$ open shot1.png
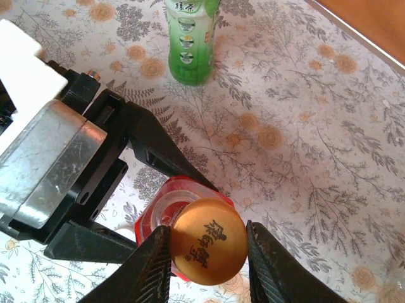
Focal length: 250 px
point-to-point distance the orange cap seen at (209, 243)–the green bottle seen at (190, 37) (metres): 0.267
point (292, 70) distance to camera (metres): 0.411
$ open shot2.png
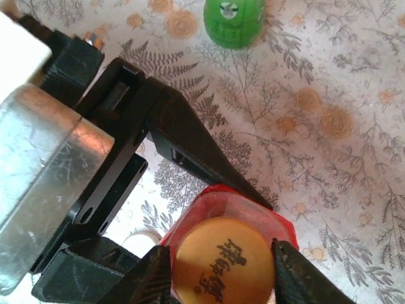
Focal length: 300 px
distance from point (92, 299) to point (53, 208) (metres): 0.073
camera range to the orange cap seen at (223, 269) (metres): 0.087
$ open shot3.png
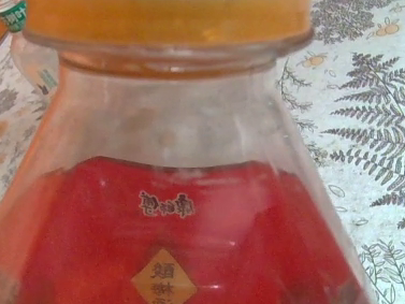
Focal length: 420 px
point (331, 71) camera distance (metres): 0.334
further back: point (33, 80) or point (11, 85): point (11, 85)
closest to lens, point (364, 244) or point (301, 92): point (364, 244)
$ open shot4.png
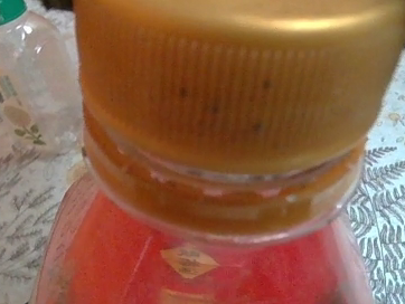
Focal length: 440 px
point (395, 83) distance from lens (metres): 0.379
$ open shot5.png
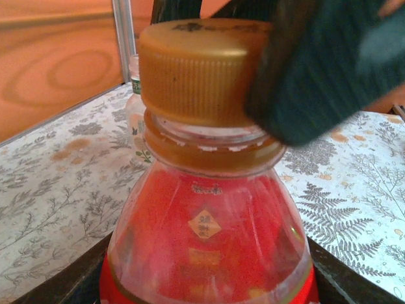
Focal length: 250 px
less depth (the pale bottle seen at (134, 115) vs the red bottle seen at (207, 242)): red bottle
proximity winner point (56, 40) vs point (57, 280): point (57, 280)
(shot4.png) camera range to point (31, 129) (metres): 0.349
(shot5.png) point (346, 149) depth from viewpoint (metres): 0.439
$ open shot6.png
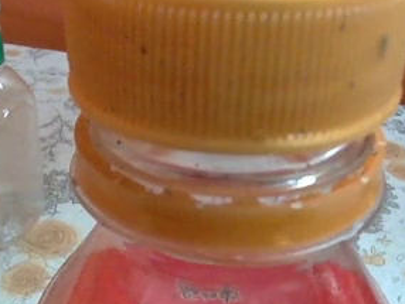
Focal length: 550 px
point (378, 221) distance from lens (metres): 0.415
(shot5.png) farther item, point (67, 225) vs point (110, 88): point (110, 88)
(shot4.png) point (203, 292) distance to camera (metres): 0.064
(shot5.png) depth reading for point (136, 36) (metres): 0.744
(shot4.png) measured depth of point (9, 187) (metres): 0.347
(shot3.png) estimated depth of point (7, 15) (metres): 0.311
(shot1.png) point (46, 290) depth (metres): 0.285
